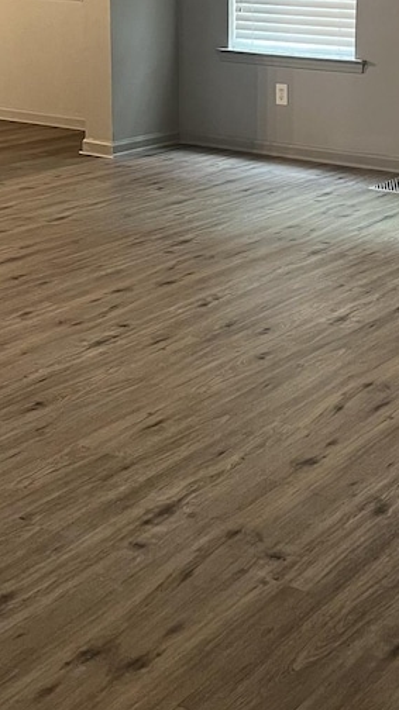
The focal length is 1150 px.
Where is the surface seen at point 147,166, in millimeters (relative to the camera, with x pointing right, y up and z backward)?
(-299, 1065, -6482)

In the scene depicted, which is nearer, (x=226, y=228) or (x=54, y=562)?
(x=54, y=562)

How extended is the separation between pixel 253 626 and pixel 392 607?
28cm

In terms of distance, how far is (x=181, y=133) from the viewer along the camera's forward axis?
7.20m

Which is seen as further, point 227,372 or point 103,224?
point 103,224

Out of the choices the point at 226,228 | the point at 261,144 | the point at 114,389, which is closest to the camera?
the point at 114,389

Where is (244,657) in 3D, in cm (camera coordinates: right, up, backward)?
(9, -55, -220)

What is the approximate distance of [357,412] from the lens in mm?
3223

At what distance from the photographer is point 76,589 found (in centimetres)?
242

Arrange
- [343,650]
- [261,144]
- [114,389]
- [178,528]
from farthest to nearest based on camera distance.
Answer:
[261,144]
[114,389]
[178,528]
[343,650]

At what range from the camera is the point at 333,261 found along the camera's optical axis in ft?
15.2

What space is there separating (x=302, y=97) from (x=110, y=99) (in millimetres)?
1125

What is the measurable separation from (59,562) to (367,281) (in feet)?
7.16

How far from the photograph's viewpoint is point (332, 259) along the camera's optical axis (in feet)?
15.2

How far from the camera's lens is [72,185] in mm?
6019

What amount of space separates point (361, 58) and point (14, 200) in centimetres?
209

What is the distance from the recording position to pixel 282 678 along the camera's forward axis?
2.14 metres

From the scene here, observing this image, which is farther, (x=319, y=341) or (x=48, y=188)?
(x=48, y=188)

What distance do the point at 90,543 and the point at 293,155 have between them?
4.47 metres

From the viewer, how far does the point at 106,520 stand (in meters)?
2.68

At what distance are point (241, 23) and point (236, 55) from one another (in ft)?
0.65

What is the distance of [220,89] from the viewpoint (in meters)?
6.90

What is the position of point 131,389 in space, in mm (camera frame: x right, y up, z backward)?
(-193, -94, -3396)
